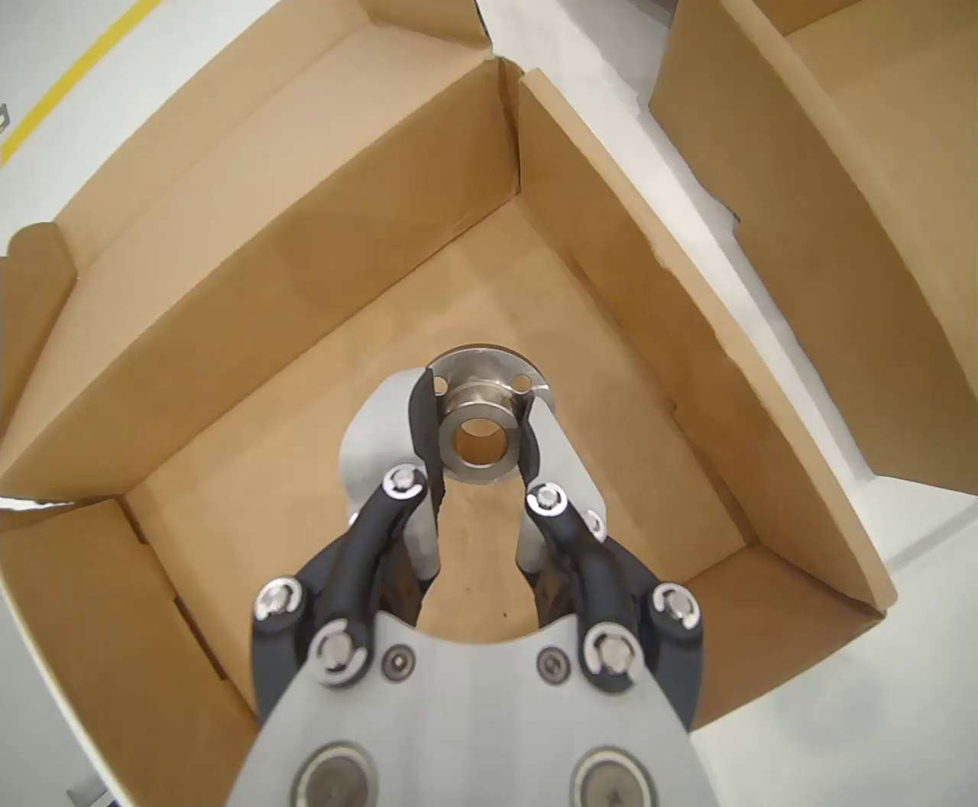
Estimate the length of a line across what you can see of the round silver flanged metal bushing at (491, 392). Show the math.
Real span ~ 4.8 cm
Opposite edges: (486, 344), (502, 477)
Apparent span = sqrt((502 - 486)**2 + (477 - 344)**2) = 134 px
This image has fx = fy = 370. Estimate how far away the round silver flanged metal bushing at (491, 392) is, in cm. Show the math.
Depth = focal length * real span / apparent span = 370 * 4.8 / 134 = 13.3 cm
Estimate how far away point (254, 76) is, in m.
0.248
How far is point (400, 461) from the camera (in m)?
0.094
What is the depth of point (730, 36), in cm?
10.9
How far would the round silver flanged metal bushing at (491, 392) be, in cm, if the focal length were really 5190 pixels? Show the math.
Depth = focal length * real span / apparent span = 5190 * 4.8 / 134 = 185.9 cm
